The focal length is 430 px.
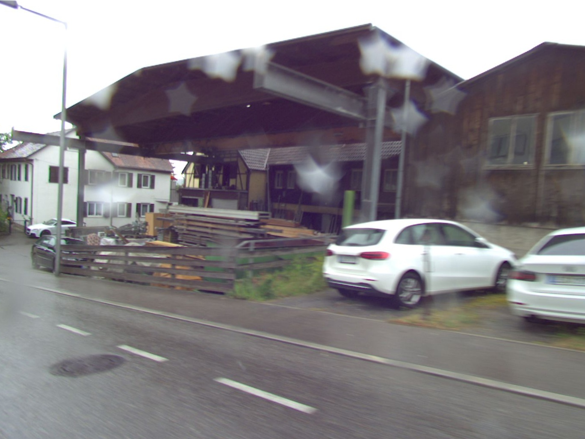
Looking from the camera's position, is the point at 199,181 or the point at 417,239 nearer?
the point at 417,239

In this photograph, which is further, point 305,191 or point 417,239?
point 305,191

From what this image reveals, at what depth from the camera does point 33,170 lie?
31.4m

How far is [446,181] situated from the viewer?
38.4 ft

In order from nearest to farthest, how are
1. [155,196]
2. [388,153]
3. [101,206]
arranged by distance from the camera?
1. [388,153]
2. [101,206]
3. [155,196]

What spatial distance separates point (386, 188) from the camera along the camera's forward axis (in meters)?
24.3

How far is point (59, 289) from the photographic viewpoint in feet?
37.2

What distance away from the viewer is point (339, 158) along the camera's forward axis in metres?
26.7

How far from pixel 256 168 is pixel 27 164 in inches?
708

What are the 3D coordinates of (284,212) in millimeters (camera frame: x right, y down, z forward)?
(-613, -522, 31868)

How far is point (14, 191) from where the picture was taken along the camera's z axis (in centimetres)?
3506

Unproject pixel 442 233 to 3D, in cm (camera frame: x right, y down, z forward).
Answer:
(273, 25, 795)

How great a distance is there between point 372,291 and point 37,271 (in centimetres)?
1523

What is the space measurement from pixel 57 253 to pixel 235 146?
11.7 m

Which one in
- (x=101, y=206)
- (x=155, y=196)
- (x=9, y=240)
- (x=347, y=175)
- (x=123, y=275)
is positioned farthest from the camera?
(x=155, y=196)

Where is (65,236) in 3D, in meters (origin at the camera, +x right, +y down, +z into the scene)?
(-17.03, 1.23, 31.20)

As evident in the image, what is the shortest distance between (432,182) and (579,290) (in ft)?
22.7

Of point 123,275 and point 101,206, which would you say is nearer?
point 123,275

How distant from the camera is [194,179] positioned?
36039 mm

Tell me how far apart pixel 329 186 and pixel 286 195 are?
15.4 ft

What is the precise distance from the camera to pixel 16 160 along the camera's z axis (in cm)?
3247

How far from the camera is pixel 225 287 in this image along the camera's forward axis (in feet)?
28.7

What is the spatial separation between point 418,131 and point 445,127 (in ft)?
2.73
